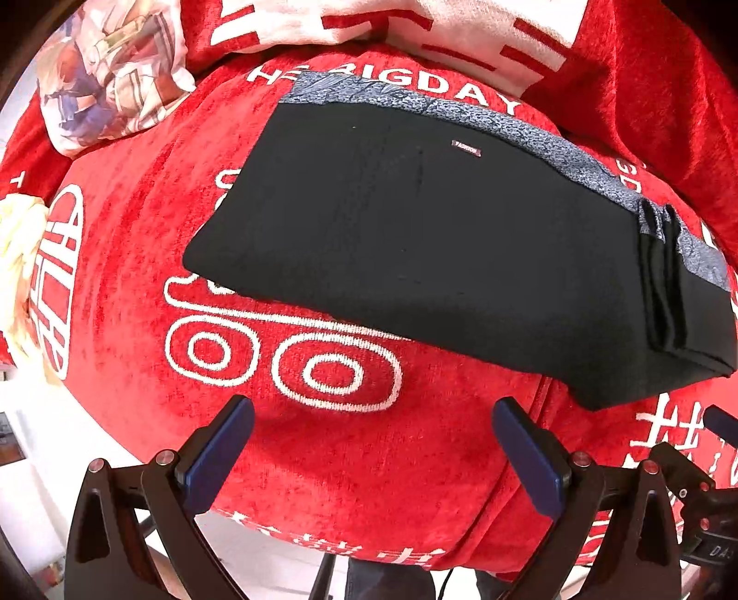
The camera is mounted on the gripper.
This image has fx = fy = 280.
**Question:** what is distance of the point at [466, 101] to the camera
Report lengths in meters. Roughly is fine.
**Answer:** 0.20 m

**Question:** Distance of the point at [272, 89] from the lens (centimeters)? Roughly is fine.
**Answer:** 20 cm

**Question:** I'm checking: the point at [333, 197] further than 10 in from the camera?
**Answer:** Nope

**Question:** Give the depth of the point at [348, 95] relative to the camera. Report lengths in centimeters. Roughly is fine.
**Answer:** 16 cm

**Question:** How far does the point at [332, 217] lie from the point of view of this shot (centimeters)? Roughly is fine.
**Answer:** 16 cm

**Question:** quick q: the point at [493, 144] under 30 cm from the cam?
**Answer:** Yep

